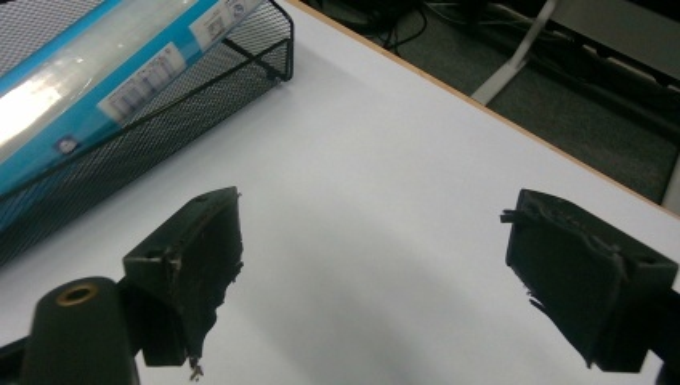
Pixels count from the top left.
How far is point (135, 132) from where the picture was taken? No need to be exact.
Looking through the camera, point (135, 132) is about 10 inches away.

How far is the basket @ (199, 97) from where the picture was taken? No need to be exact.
Looking through the camera, the basket @ (199, 97) is about 11 inches away.

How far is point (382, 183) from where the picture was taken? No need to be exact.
Looking through the camera, point (382, 183) is about 12 inches away.

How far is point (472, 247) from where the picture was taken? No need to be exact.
Looking through the camera, point (472, 247) is about 11 inches away.

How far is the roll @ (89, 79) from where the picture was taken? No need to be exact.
Looking through the camera, the roll @ (89, 79) is about 8 inches away.

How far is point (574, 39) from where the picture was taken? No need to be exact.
Looking through the camera, point (574, 39) is about 60 inches away.

